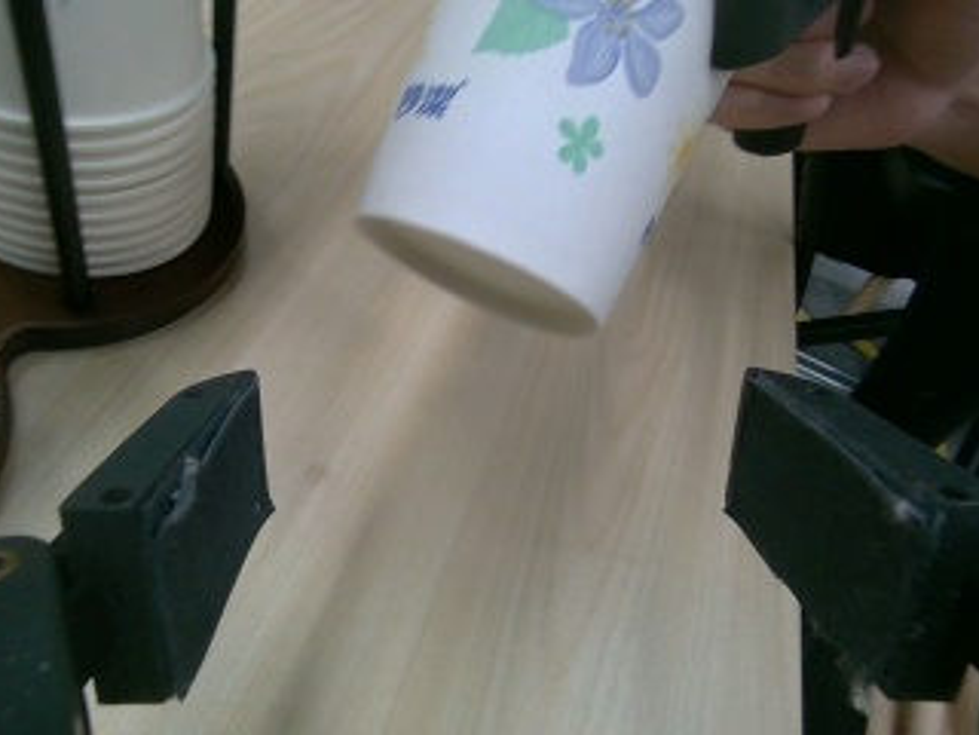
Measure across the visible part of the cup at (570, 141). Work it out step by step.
True size ~ 4.9 cm
Edge pixels: (412, 71), (672, 187)
Size in the image = sqrt((672 - 412)**2 + (187 - 71)**2) = 285 px
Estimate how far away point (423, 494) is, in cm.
19.2
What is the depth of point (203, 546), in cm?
8.0
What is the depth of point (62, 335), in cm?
18.0
